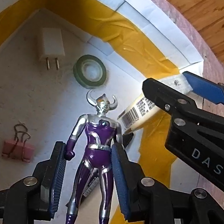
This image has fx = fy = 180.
* **camera-to-pixel (125, 76) distance:** 11.3 inches.
* **far object the open box @ (136, 4) vs pixel (43, 84):** Pixel (43, 84).
* **more distant: pixel (113, 58) or pixel (59, 57):** Pixel (113, 58).
* **distance from camera to pixel (18, 175):** 6.6 inches.
* **distance camera to pixel (38, 71):** 8.0 inches.
* **spatial distance pixel (113, 58) to the open box @ (136, 4):** 4.1 inches.
* **depth at pixel (87, 54):** 9.5 inches.
